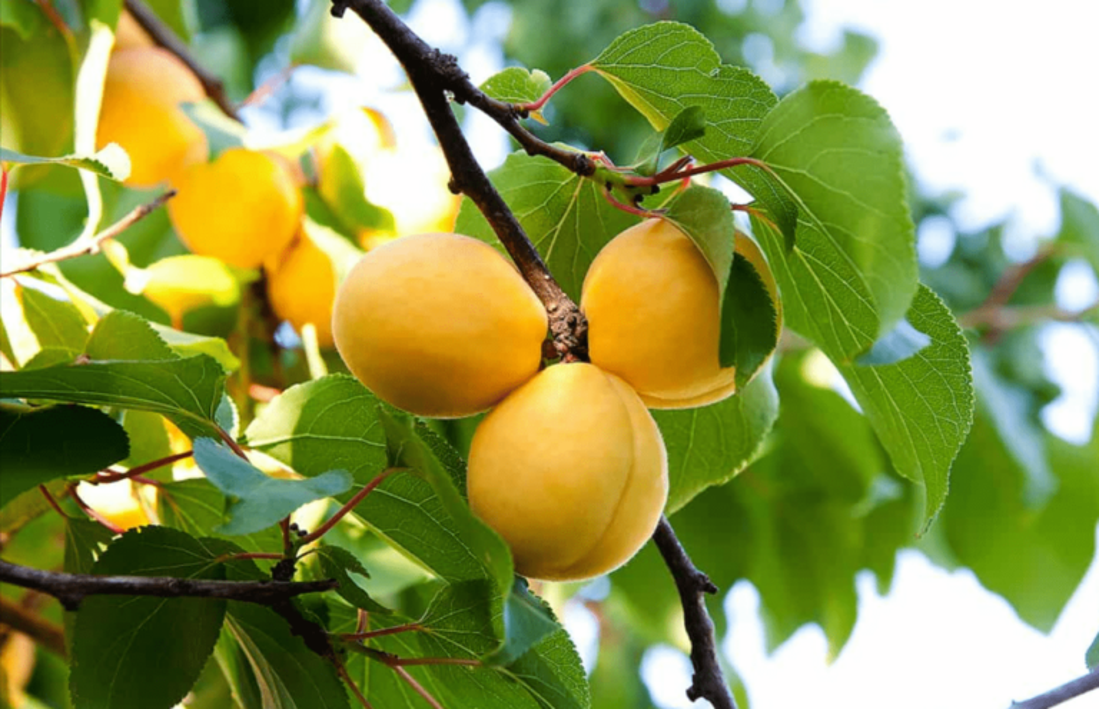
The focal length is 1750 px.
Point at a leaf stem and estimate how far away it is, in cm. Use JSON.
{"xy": [349, 505], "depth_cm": 39.9}
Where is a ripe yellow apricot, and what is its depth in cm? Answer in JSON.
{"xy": [570, 472], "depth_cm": 37.2}
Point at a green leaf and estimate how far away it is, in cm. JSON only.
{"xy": [840, 216], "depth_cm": 37.9}
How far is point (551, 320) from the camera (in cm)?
41.3
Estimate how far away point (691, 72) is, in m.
0.42
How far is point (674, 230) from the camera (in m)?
0.41
